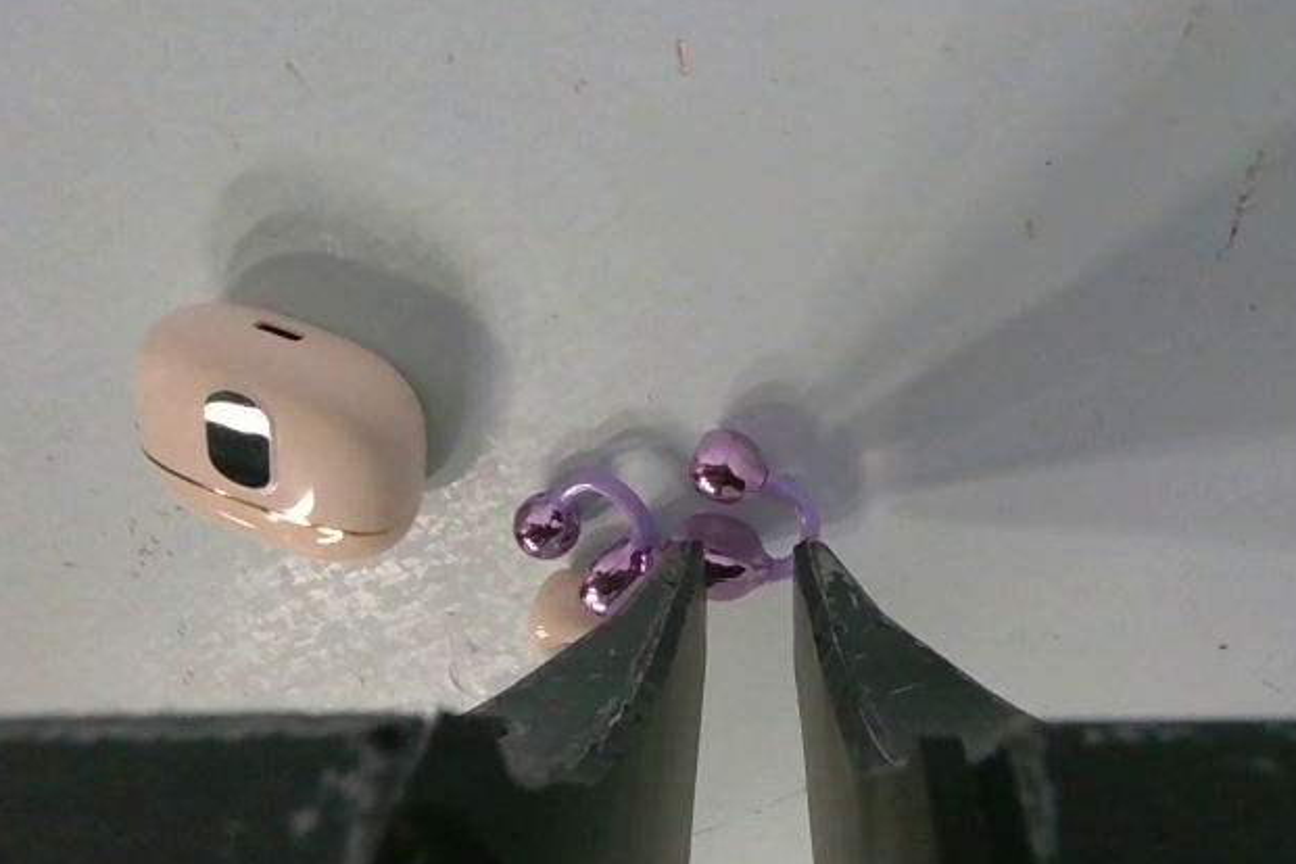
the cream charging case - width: 5.2 cm
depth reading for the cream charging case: 15.1 cm
